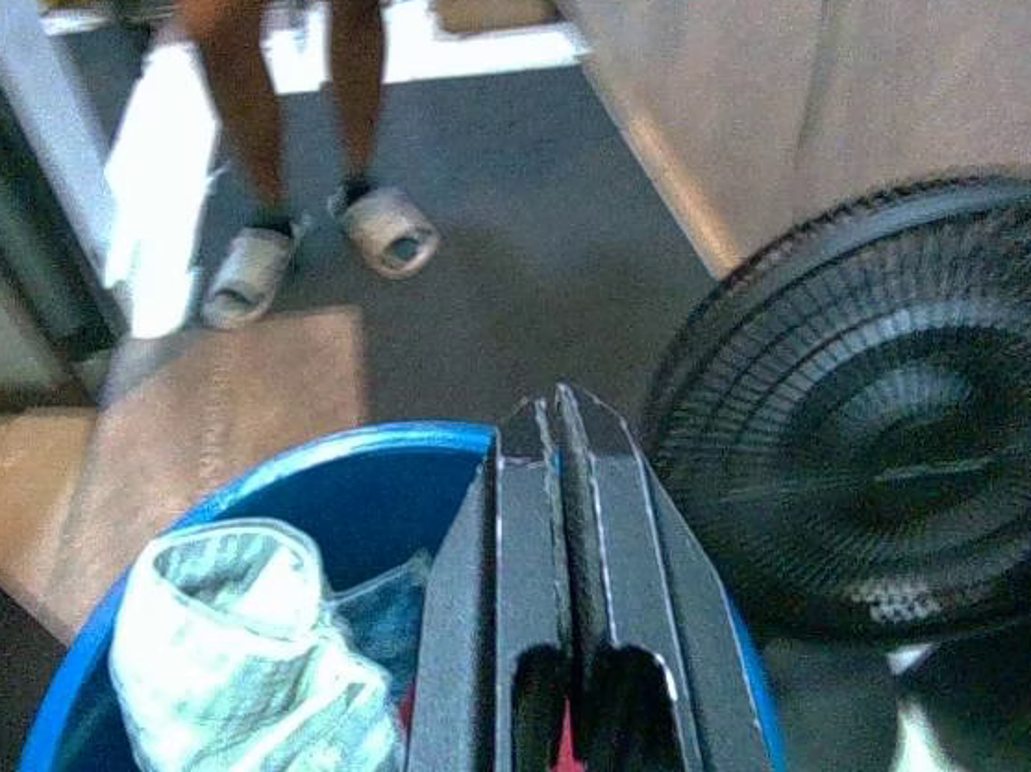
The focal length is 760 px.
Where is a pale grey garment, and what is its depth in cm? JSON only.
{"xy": [236, 674], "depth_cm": 30.3}
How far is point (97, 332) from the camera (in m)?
1.037
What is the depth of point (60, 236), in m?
0.943
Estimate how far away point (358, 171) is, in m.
1.241
